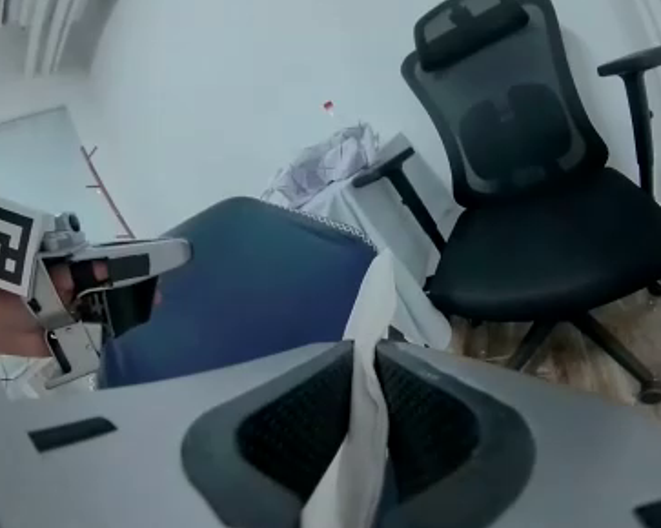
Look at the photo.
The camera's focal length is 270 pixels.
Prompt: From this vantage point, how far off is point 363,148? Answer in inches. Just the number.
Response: 23.4

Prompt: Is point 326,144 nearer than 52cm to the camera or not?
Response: No.

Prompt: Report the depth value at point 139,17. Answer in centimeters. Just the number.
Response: 109.2

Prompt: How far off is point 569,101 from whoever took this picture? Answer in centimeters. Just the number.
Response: 47.2

